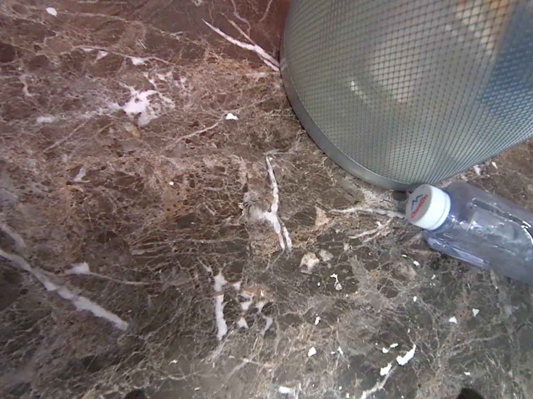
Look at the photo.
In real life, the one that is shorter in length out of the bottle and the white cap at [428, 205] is the white cap.
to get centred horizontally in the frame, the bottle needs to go left.
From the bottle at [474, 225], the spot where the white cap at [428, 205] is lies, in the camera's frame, 0.034 metres to the left, 0.015 metres up and 0.002 metres forward.
